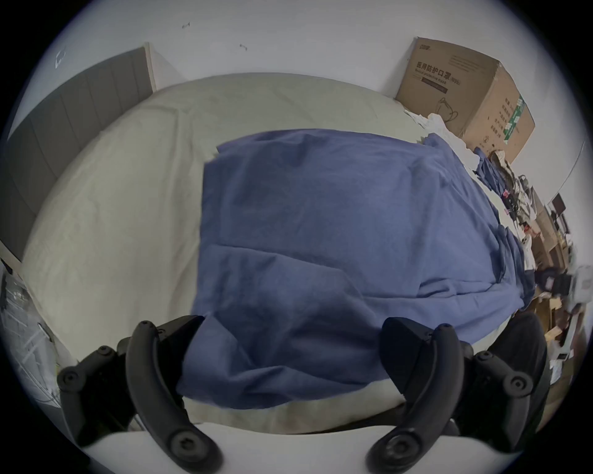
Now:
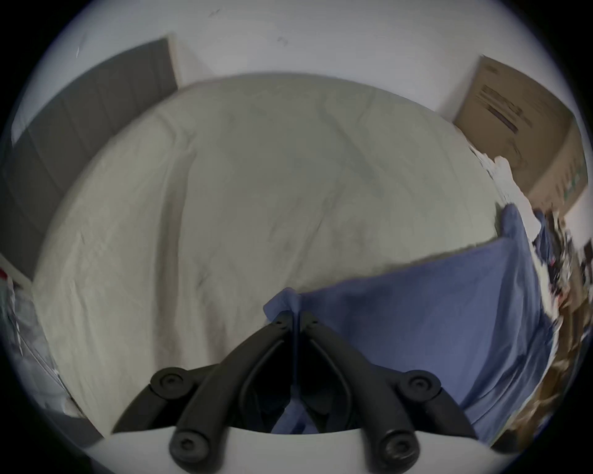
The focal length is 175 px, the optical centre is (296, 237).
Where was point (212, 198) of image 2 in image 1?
[213, 128]
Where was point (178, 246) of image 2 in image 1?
[193, 147]
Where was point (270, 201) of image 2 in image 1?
[248, 125]
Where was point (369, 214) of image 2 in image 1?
[306, 126]
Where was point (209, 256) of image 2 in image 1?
[215, 145]
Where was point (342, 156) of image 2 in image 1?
[290, 108]
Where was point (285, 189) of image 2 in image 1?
[256, 121]
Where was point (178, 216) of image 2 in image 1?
[190, 137]
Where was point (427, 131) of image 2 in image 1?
[360, 99]
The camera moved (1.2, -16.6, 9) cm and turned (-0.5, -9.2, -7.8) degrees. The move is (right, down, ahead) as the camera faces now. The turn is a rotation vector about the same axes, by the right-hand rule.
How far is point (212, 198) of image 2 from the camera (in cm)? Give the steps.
Match in image 1: (213, 128)
Lens distortion: too large to triangulate
Estimated depth ≈ 17.0 cm
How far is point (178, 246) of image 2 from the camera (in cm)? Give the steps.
Match in image 1: (193, 147)
Lens distortion: too large to triangulate
Estimated depth ≈ 14.3 cm
